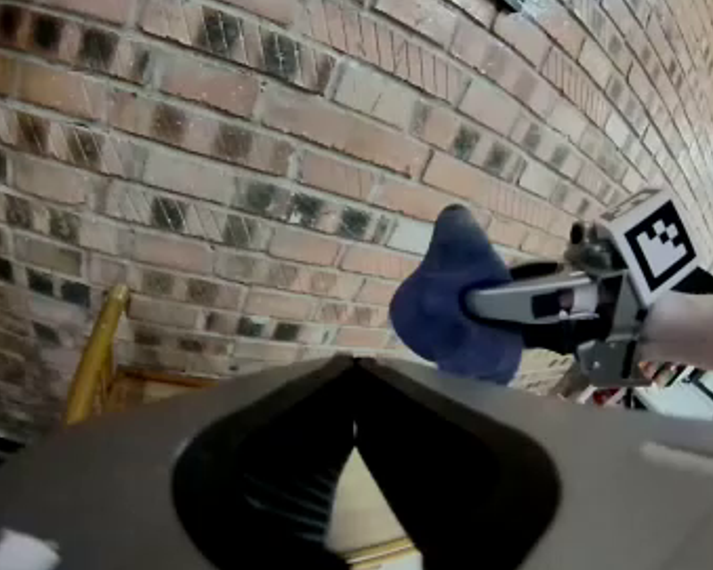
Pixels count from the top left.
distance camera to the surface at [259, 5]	25 cm
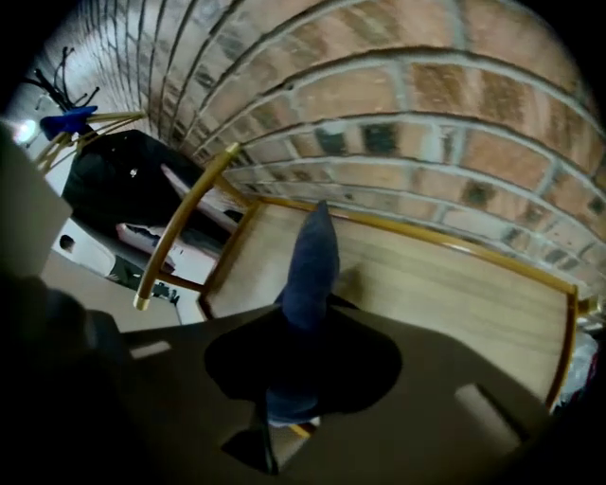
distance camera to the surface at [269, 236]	27 cm
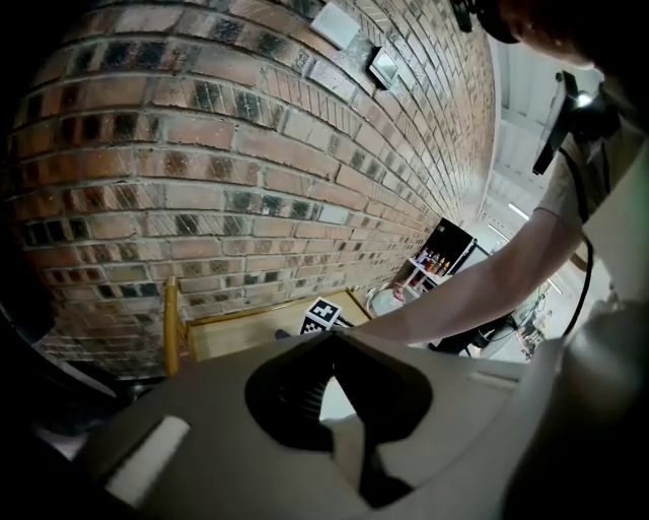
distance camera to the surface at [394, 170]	48 cm
